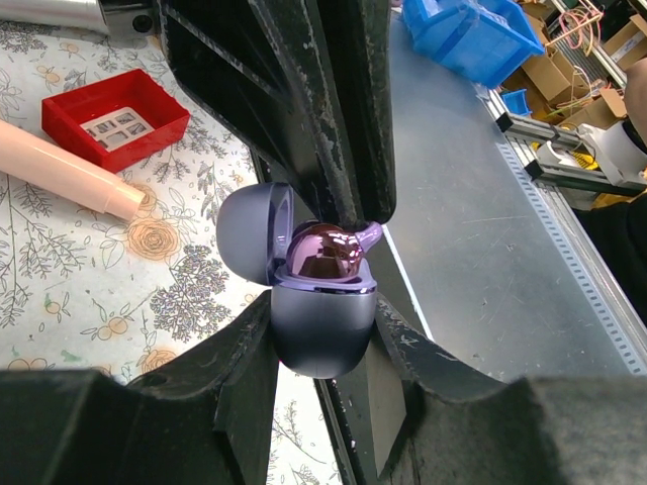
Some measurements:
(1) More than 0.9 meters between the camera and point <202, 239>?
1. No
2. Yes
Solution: 1
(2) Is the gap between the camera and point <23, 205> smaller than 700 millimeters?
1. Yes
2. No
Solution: 1
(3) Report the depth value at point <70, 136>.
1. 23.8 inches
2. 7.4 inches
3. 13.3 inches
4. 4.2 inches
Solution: 3
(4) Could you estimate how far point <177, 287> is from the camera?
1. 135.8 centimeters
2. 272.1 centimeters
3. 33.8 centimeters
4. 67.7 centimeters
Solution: 3
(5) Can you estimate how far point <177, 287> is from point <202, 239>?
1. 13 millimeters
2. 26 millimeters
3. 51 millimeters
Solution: 3
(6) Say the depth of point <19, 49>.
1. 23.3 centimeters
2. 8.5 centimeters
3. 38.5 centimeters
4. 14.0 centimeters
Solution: 3
